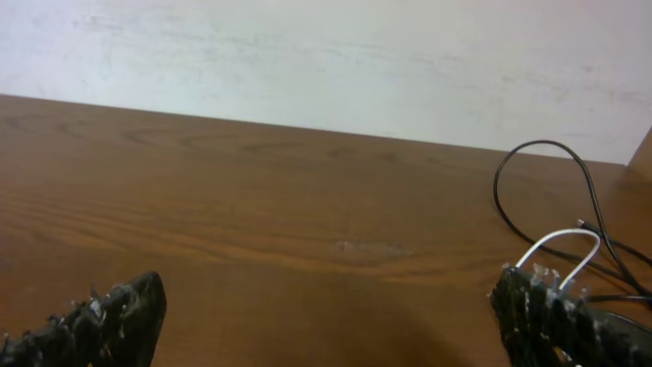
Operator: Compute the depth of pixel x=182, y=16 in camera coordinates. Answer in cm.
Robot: 52.7 centimeters
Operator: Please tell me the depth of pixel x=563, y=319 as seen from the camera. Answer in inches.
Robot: 2.7 inches
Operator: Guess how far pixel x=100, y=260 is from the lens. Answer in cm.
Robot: 30.5 centimeters
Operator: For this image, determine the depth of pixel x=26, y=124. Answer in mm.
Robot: 518 millimeters
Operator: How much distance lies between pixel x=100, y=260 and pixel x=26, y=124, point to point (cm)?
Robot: 37.4 centimeters
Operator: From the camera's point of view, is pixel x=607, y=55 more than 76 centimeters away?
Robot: No
